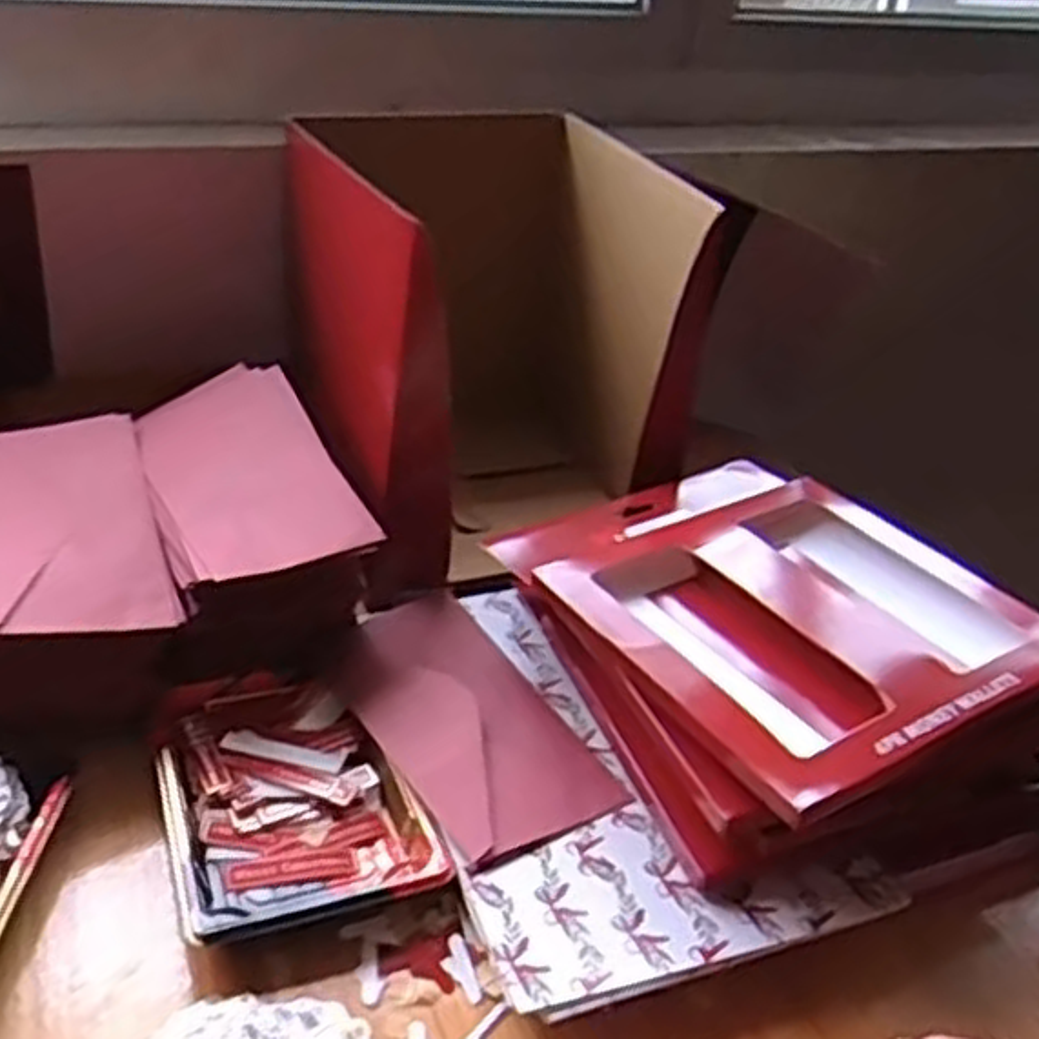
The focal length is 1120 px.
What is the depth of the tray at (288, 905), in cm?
53.1
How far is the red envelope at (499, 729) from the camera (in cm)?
56.8
